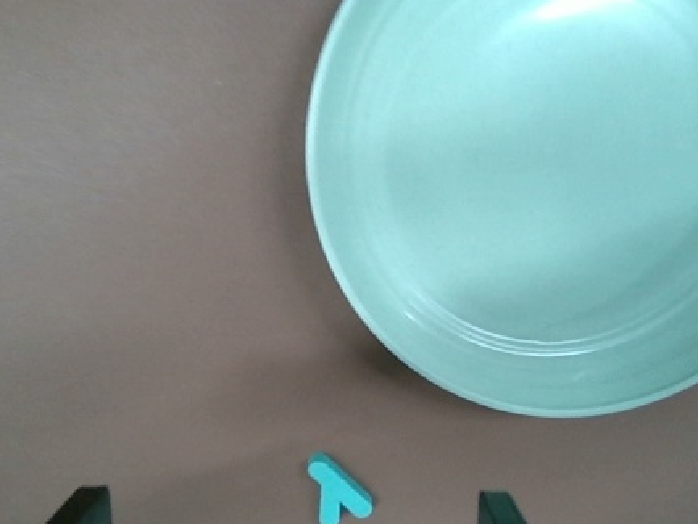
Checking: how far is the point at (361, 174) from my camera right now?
23.0 cm
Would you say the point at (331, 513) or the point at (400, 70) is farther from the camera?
the point at (331, 513)
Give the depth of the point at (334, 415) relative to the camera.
26.3 cm
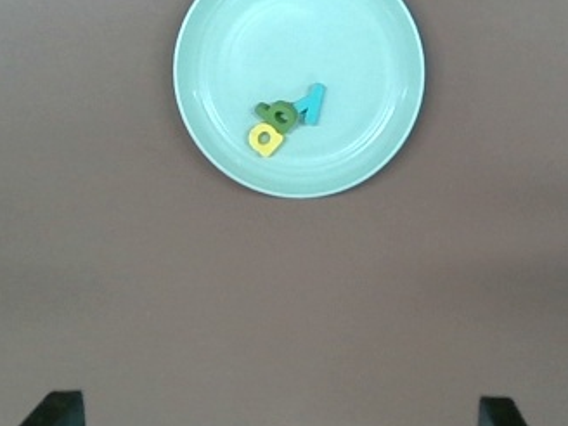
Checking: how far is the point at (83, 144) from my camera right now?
57.8 cm
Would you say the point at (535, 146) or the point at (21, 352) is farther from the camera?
the point at (21, 352)
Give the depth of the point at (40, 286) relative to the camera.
61.6 cm
